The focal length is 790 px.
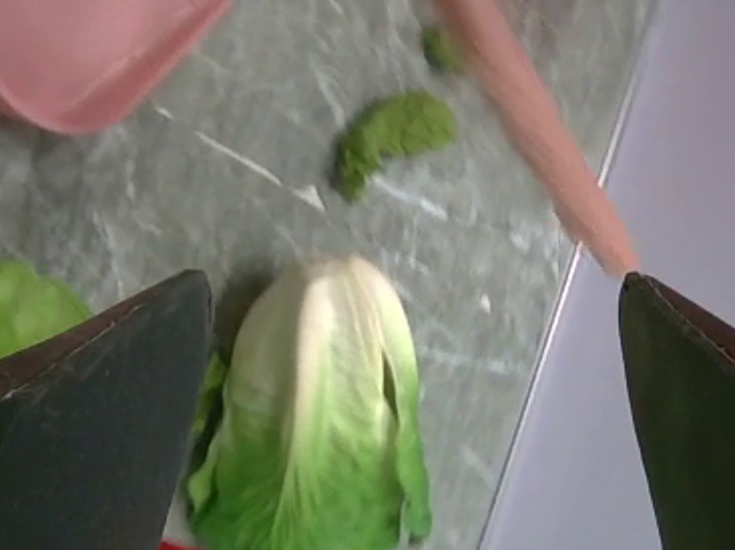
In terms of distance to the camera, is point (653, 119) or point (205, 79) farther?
point (653, 119)

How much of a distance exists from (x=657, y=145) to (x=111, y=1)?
0.517m

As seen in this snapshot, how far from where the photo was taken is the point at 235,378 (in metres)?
0.417

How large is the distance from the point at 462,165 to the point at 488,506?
0.935ft

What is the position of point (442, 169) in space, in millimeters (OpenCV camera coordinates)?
(53, -74, 545)

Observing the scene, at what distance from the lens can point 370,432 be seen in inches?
16.12

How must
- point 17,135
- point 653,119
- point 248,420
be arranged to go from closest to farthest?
point 17,135 < point 248,420 < point 653,119

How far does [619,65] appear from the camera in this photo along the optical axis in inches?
27.28

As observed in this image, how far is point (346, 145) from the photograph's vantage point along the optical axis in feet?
1.533

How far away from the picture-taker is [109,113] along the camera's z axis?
0.351 metres

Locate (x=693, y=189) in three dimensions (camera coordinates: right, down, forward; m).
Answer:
(0.286, -0.074, 0.667)

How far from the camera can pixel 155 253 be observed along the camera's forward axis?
40.4cm

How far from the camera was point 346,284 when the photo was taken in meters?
0.404

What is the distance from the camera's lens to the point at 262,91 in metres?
0.430

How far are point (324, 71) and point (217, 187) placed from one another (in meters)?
0.096

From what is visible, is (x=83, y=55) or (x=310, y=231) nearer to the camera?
(x=83, y=55)

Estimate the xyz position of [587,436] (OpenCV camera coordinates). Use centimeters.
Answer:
(18.2, 13.4, 65.6)

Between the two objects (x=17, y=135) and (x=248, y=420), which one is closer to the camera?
(x=17, y=135)

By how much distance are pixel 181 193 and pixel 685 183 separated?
463mm

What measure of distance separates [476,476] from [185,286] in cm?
52.6

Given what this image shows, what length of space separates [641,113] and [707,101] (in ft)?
0.207

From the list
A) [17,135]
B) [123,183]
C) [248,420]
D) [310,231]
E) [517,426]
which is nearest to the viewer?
[17,135]

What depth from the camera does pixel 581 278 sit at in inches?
27.49
